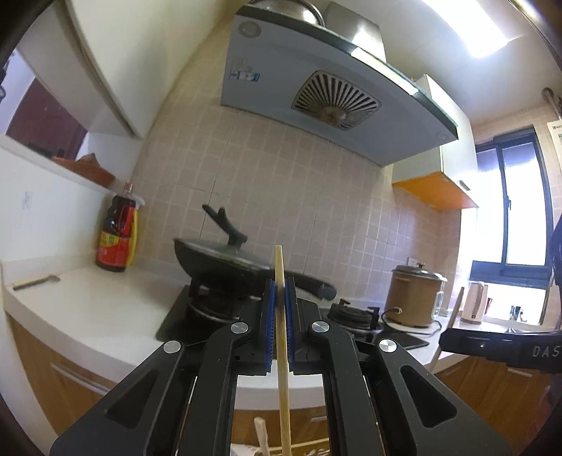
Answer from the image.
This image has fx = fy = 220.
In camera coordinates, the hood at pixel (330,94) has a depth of 66.3 cm.
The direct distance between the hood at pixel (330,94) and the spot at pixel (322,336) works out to 82.1 cm.
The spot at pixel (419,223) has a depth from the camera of 114.0 cm.
